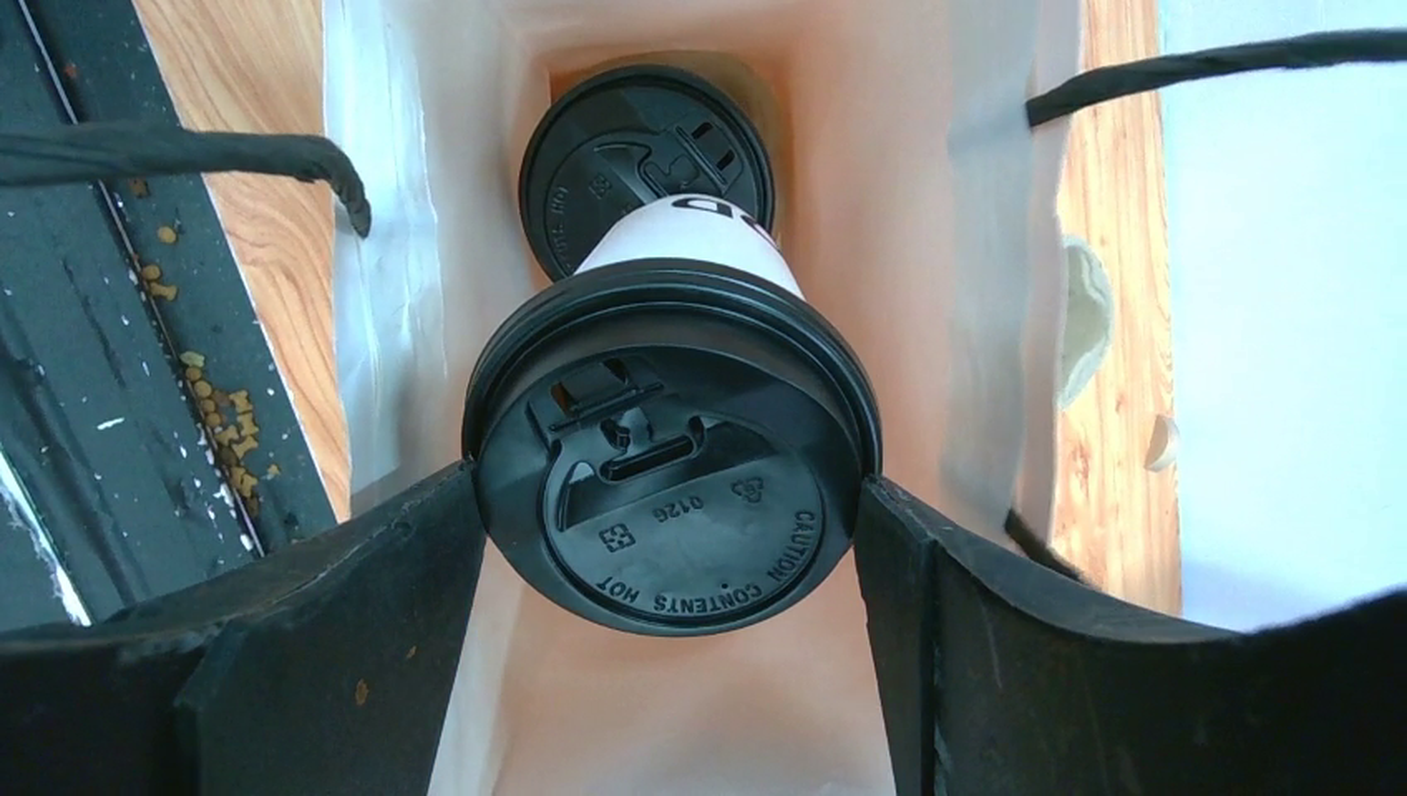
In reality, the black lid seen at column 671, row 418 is 8 cm wide.
